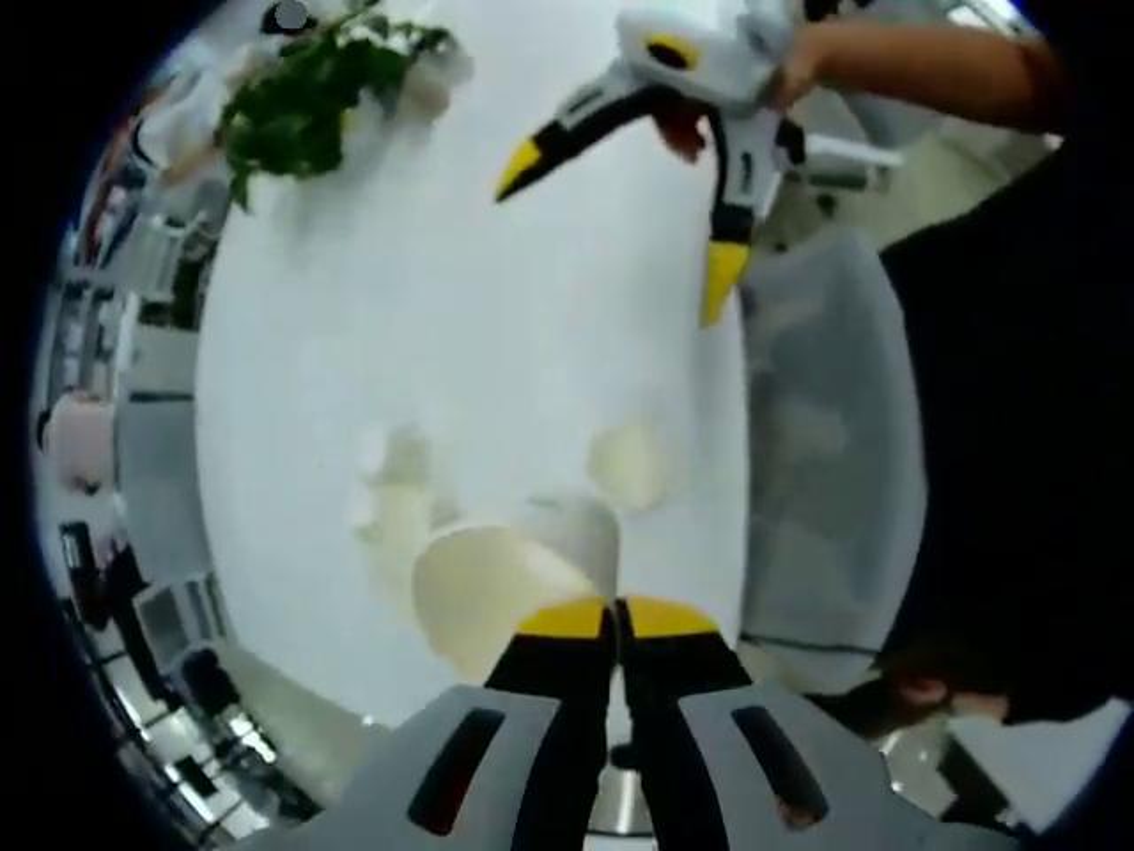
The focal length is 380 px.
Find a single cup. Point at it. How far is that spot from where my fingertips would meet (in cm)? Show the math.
Where the fingertips would meet: at (598, 582), depth: about 12.4 cm
Single cup: at (624, 465), depth: about 31.8 cm
Forward = object depth - fingertip depth = 31.8 - 12.4 = 19.4 cm
Right of the fingertips: about 1.8 cm
Down from the fingertips: about -2.6 cm
Straight-line distance = sqrt(forward^2 + right^2 + down^2) = sqrt(19.4^2 + 1.8^2 + (-2.6)^2) = 19.7 cm
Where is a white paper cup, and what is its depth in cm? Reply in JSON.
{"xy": [482, 600], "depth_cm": 10.1}
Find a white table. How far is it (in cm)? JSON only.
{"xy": [443, 320], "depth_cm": 41.3}
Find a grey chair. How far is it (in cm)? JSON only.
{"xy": [824, 444], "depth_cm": 34.0}
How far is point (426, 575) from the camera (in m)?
0.103
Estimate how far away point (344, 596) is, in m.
0.450
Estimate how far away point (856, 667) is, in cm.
25.0
